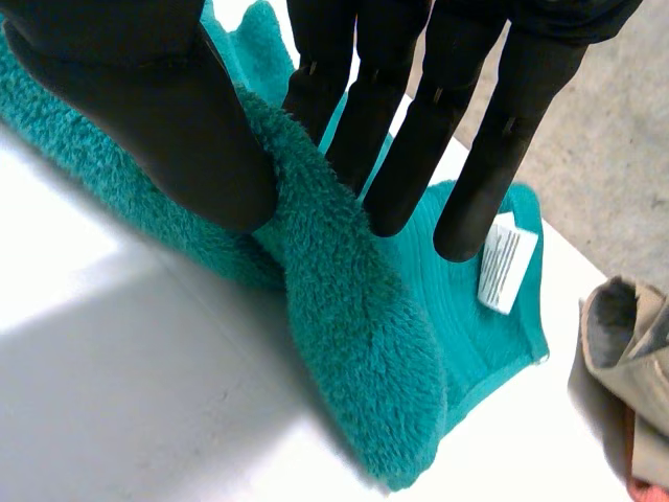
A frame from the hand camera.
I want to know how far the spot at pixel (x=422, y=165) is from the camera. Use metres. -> roughly 0.13 m
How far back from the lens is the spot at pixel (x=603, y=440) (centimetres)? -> roughly 23 cm
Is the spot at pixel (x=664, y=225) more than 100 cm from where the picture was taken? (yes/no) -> no
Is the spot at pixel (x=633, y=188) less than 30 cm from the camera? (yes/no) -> no
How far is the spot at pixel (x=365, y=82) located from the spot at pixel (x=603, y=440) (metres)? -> roughly 0.24 m
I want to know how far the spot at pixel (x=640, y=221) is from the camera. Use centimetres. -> roughly 53 cm
